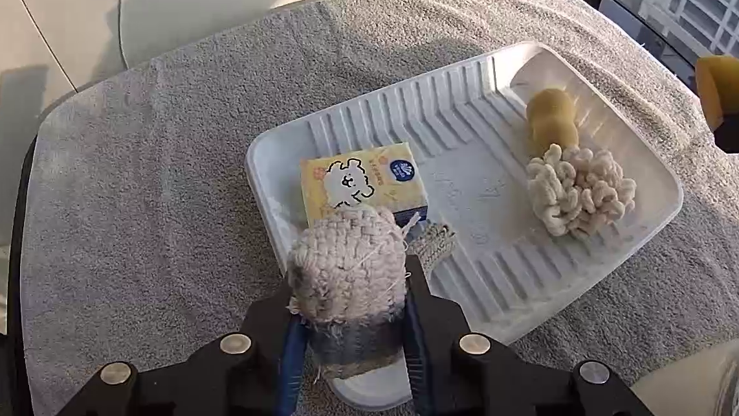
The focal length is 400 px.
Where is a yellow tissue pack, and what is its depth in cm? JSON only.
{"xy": [378, 175], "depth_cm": 25.3}
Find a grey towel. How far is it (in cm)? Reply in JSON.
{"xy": [145, 254], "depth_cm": 26.1}
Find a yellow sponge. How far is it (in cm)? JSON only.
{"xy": [551, 110], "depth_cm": 26.5}
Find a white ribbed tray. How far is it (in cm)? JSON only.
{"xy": [511, 277], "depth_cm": 23.1}
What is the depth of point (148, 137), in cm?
33.0
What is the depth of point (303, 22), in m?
0.416
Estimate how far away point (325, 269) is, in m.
0.080
